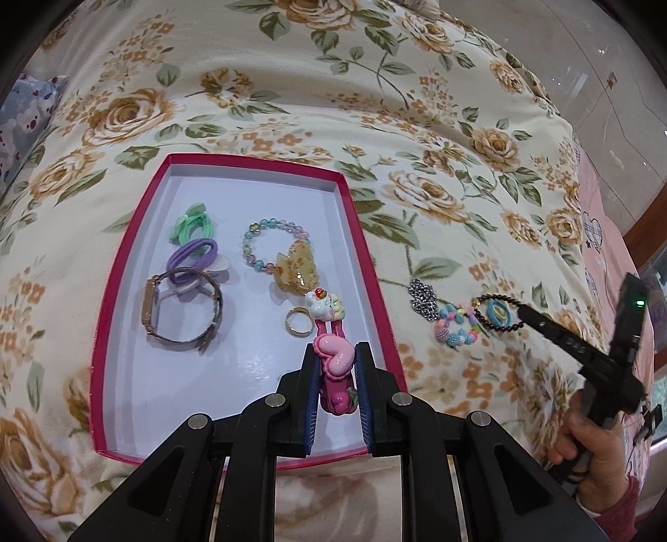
the red tray at (370, 271) z distance from camera ... 22 centimetres
depth at the floral bedspread at (417, 138) ... 48 centimetres
farther from viewpoint the surface at (377, 87) vs the surface at (527, 355) ... the surface at (377, 87)
measured depth of the surface at (126, 371) ... 13 centimetres
the surface at (324, 87) vs the pink hair clip at (333, 358) closest ... the pink hair clip at (333, 358)
depth of the surface at (456, 162) ... 49 centimetres
the surface at (229, 282) vs the surface at (476, 95) closest ... the surface at (229, 282)
